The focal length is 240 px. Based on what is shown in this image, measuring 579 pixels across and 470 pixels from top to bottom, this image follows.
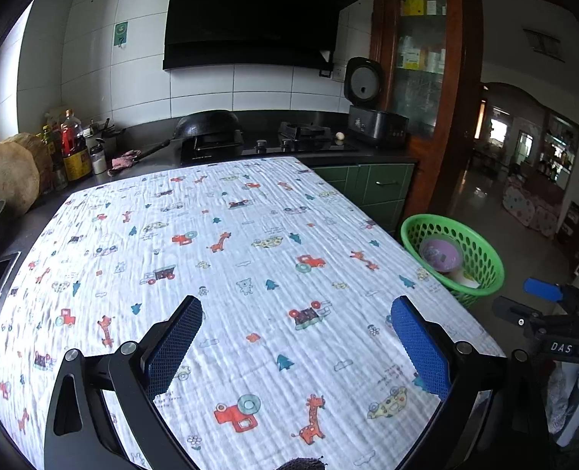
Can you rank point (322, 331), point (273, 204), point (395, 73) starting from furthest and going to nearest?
point (395, 73), point (273, 204), point (322, 331)

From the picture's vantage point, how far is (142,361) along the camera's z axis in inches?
2.37

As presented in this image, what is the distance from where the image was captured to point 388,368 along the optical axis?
0.662ft

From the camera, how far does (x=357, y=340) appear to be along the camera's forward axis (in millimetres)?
234

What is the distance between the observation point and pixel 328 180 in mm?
917

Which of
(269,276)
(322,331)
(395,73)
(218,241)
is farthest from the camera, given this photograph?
(395,73)

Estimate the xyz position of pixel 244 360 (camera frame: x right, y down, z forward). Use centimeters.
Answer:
(-4.6, 12.5, 20.9)

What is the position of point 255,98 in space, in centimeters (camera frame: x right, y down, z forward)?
(-18.5, -71.9, 108.7)

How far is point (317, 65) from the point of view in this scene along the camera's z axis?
1.029 meters

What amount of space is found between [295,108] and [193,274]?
46.99 inches

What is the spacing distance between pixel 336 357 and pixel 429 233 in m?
0.461

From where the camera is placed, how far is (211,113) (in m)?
0.826

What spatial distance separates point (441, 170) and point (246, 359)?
3.981ft

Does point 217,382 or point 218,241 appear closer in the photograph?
point 217,382

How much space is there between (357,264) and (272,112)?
109.6cm

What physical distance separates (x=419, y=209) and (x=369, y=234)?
37.79 inches

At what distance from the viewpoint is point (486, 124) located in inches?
138.44

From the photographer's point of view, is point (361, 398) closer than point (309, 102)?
Yes

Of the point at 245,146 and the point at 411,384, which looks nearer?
the point at 411,384

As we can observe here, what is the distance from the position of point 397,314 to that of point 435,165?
46.83 inches

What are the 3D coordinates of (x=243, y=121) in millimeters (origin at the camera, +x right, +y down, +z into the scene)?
(-243, -593, 1122)

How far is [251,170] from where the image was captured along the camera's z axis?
0.630 m

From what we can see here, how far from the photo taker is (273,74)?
3.411 feet
